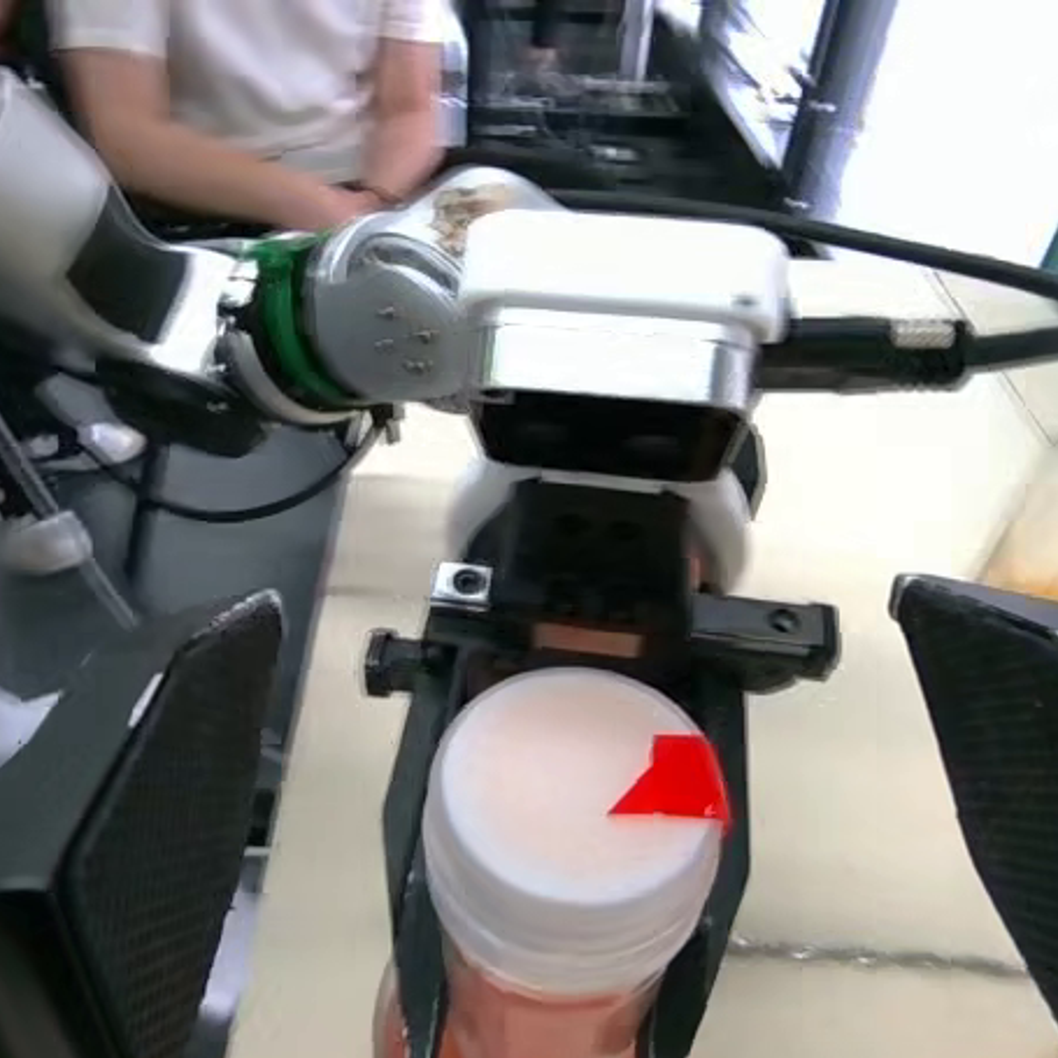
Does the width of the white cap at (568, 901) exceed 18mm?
Yes.
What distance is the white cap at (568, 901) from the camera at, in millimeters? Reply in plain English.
Seen from the camera, the white cap at (568, 901) lies at a depth of 102mm.
